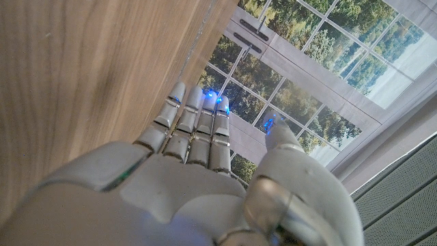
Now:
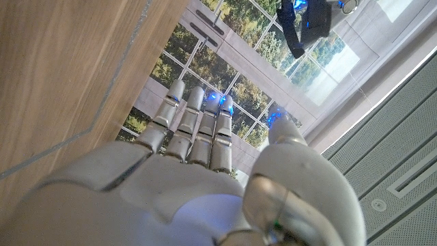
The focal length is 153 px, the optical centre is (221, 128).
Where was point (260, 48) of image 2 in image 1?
[309, 49]
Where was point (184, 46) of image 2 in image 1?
[228, 56]
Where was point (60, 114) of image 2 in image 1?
[133, 129]
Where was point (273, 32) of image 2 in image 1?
[325, 30]
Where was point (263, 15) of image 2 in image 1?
[312, 14]
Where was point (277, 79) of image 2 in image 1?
[330, 81]
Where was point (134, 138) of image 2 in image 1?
hidden
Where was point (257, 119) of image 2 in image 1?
[304, 126]
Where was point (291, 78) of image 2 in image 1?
[347, 79]
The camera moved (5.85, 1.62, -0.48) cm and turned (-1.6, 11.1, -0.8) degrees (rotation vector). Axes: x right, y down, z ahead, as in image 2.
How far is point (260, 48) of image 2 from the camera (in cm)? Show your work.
Same point in image 1: (309, 49)
Lens distortion: small, but non-square pixels can throw off triangulation
Depth ≈ 61.7 cm
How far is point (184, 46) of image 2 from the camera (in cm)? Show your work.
Same point in image 1: (228, 56)
Lens distortion: small, but non-square pixels can throw off triangulation
Depth ≈ 60.4 cm
